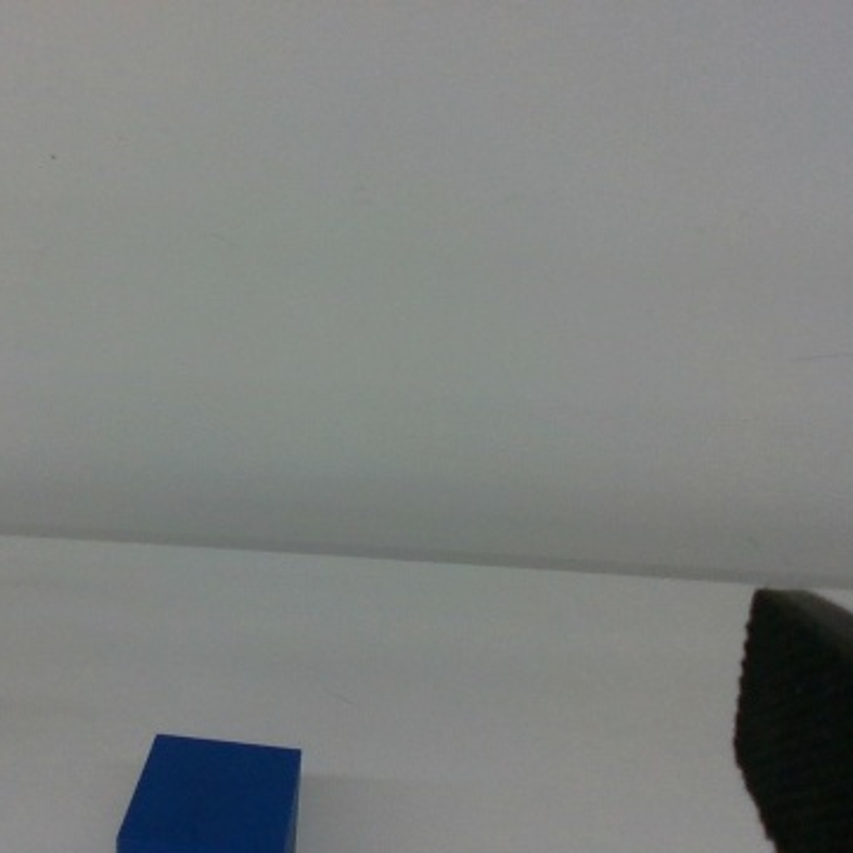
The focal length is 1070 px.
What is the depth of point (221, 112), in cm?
56.7
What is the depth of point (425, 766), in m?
0.44
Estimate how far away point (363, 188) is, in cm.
58.1
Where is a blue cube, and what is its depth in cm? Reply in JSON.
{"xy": [212, 794], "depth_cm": 36.9}
